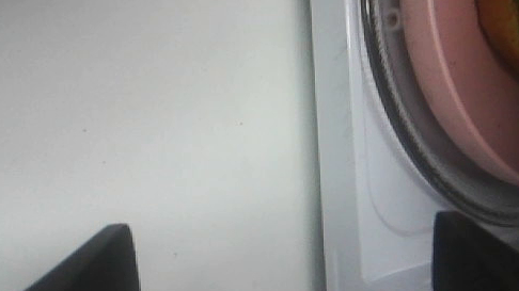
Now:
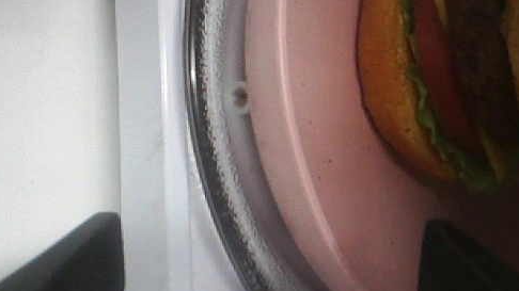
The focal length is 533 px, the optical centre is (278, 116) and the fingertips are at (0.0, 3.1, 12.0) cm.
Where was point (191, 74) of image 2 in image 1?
[366, 4]
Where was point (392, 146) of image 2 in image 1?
[500, 55]
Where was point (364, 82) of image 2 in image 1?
[480, 7]
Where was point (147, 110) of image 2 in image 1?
[336, 27]
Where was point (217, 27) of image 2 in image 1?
out of view
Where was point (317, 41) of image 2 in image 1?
out of view
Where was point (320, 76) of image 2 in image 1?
[450, 3]
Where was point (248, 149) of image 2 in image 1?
[397, 54]
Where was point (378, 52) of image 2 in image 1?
out of view
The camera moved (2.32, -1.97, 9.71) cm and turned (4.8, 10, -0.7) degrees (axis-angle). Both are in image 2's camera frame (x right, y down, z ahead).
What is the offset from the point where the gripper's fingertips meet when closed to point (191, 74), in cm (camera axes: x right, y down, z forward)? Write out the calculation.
Same point in image 1: (366, 4)
Lens distortion: small
With the camera's turn undone = (366, 4) rotated by (-4.8, -10, 0.7) degrees = (273, 52)
Shift in x = 273 − 191 = 82 px
Pixels from centre = 273 − 278 = -5 px
Depth = (focal length × move right − pixels from centre × move ahead) ÷ shift = (533 × 2.32 − (-5) × 9.71) ÷ 82 = (1236.56 − (-48.55)) ÷ 82 = 1285.11 ÷ 82 = 15.7 cm
Right of the camera = (x − centre x) × depth ÷ focal length = (191 − 278) × 15.7 ÷ 533 = -2.6 cm
Down from the camera = (y − centre y) × depth ÷ focal length = (74 − 116) × 15.7 ÷ 533 = -1.2 cm
From the fingertips = (right, down, depth) − fingertips = (-2.6, -1.2, 15.7) − (0.0, 3.1, 12.0) = (-2.6, -4.3, 3.7) cm
Is that point where the fingertips would close? no
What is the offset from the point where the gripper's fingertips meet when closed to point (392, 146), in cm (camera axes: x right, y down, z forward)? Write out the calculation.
Same point in image 1: (500, 55)
Lens distortion: small
With the camera's turn undone = (500, 55) rotated by (-4.8, -10, 0.7) degrees = (397, 104)
Shift in y = 104 − 146 = -42 px
Pixels from centre = 104 − 116 = -12 px
Depth = (focal length × move down − pixels from centre × move ahead) ÷ shift = (533 × (-1.97) − (-12) × 9.71) ÷ (-42) = (-1050.01 − (-116.52)) ÷ (-42) = -933.49 ÷ (-42) = 22.2 cm
Right of the camera = (x − centre x) × depth ÷ focal length = (392 − 278) × 22.2 ÷ 533 = 4.7 cm
Down from the camera = (y − centre y) × depth ÷ focal length = (146 − 116) × 22.2 ÷ 533 = 1.2 cm
From the fingertips = (right, down, depth) − fingertips = (4.7, 1.2, 22.2) − (0.0, 3.1, 12.0) = (4.7, -1.9, 10.2) cm
Is that point where the fingertips would close? no
